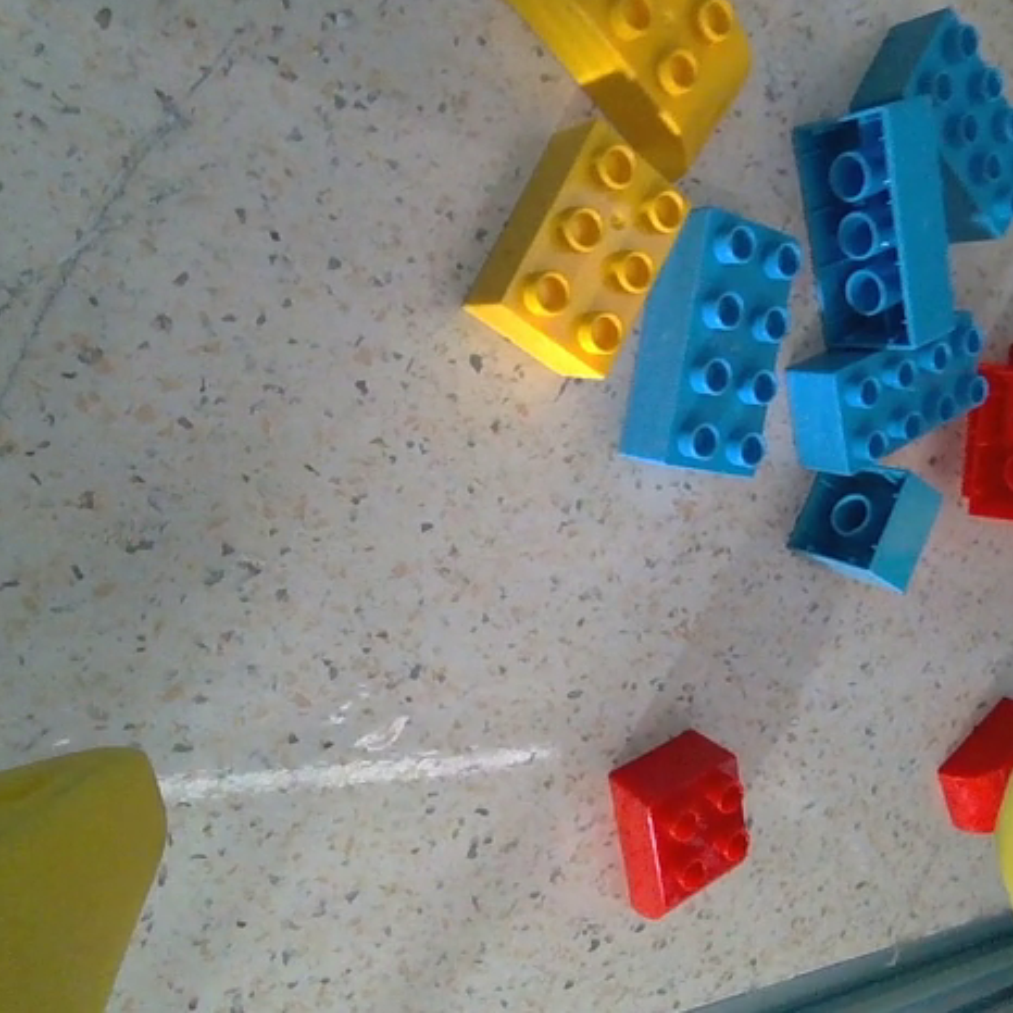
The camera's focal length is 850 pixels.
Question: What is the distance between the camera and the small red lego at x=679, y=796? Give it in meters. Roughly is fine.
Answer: 0.23 m

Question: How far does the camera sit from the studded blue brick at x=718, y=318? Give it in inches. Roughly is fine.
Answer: 8 in

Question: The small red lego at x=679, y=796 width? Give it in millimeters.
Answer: 35 mm

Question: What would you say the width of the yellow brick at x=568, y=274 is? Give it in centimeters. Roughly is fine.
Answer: 3 cm

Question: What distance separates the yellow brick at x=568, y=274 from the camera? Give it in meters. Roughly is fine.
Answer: 0.18 m

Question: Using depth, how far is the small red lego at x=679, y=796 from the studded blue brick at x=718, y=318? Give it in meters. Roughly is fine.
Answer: 0.13 m

